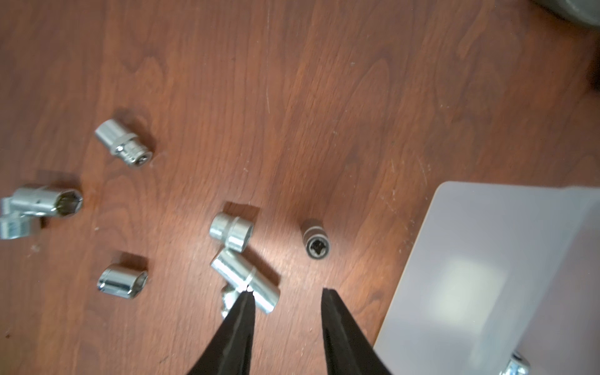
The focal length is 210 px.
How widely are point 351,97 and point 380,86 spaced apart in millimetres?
19

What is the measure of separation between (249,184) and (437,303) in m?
0.155

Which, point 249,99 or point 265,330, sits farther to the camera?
point 265,330

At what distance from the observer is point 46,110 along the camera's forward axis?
0.124m

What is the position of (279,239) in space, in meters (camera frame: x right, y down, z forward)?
(-0.008, 0.035, 0.142)

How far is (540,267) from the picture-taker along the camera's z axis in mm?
145

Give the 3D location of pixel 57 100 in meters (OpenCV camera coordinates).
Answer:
(-0.137, -0.046, 0.124)

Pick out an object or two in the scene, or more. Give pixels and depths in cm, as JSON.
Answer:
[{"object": "long socket", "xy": [247, 282], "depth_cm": 13.5}, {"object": "translucent storage box", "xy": [471, 260], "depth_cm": 14.7}, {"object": "dark socket", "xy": [316, 241], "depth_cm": 12.3}]

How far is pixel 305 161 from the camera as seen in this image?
135 millimetres

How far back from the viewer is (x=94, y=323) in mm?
147

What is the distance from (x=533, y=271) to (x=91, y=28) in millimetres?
317

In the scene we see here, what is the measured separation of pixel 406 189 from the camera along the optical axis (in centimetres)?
14.0

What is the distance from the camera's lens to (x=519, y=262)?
14.9 cm

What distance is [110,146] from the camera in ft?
0.400

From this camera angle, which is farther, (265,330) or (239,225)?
(265,330)

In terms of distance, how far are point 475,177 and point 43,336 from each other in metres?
0.321

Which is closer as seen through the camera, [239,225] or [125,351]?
[239,225]

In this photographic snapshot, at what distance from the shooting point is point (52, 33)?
11.9 cm
